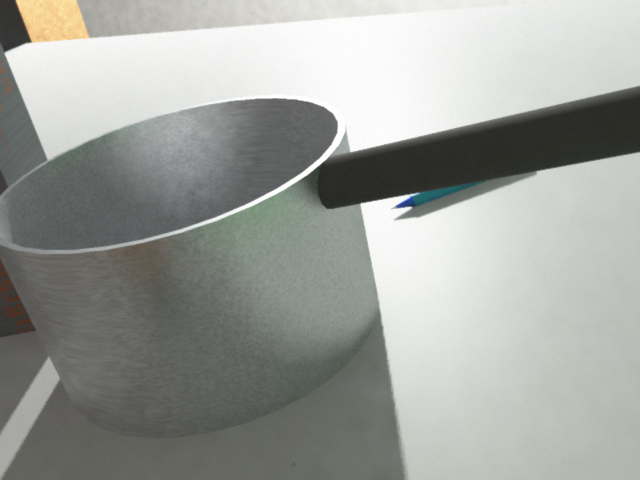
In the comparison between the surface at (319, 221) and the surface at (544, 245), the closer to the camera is the surface at (319, 221).
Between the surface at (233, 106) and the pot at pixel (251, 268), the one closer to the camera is the pot at pixel (251, 268).
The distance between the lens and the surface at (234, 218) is 31 centimetres.
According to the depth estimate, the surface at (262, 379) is 34 centimetres from the camera.
